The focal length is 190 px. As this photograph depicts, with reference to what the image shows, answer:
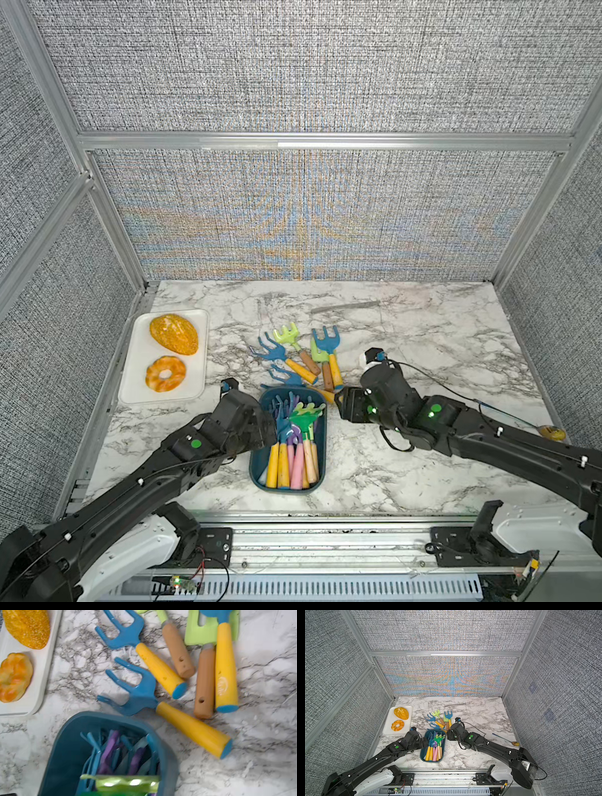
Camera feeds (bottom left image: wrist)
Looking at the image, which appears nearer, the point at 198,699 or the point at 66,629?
the point at 198,699

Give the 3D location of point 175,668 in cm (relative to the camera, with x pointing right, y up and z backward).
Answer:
(4.2, 4.8, -29.0)

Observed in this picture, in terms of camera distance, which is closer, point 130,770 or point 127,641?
point 130,770

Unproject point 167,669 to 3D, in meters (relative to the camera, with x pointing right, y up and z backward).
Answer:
(0.028, 0.043, -0.272)

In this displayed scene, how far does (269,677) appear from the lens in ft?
0.71

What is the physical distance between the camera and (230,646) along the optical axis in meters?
0.23

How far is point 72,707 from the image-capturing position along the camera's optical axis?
382 millimetres

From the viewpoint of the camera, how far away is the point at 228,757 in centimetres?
20.9

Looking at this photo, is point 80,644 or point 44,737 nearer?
point 44,737

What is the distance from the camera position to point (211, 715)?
0.22 metres

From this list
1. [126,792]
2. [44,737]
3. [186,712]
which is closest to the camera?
[126,792]

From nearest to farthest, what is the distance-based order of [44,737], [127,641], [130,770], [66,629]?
[130,770] → [127,641] → [44,737] → [66,629]

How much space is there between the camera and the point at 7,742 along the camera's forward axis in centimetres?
45.1

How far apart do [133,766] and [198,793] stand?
0.271 feet

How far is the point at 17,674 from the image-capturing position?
0.46 metres

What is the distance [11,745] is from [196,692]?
1.360 ft

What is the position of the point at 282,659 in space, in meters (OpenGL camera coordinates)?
(0.158, 0.048, -0.214)

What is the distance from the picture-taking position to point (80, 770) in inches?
10.62

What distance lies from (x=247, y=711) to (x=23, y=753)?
422 mm

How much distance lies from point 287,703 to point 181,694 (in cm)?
12.7

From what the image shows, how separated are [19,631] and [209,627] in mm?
411

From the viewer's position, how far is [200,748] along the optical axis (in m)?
0.23

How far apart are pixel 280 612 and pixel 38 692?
437 millimetres
